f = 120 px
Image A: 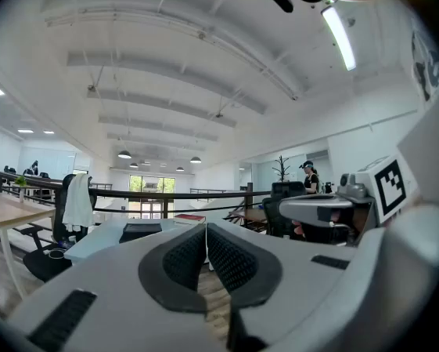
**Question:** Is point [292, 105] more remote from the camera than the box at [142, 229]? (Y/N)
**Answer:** Y

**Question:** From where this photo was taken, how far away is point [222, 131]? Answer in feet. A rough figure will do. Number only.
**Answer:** 18

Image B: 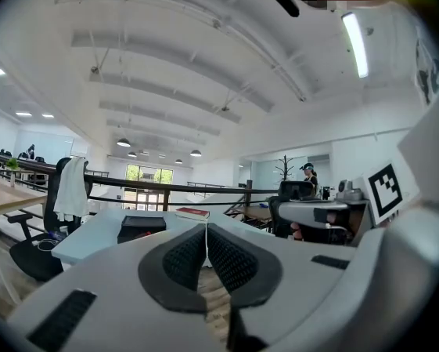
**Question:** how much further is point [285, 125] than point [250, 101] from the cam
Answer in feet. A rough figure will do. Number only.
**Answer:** 2

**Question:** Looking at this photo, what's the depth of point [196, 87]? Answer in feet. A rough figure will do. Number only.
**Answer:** 10

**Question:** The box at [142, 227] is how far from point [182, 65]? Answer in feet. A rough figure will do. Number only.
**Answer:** 10

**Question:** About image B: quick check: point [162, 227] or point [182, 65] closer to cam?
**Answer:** point [162, 227]

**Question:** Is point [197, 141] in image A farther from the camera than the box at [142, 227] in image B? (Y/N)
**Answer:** Y

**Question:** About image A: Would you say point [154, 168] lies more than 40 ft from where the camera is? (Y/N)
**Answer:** N

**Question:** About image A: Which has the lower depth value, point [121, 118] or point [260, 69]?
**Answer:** point [260, 69]

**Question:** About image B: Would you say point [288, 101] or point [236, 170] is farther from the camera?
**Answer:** point [236, 170]

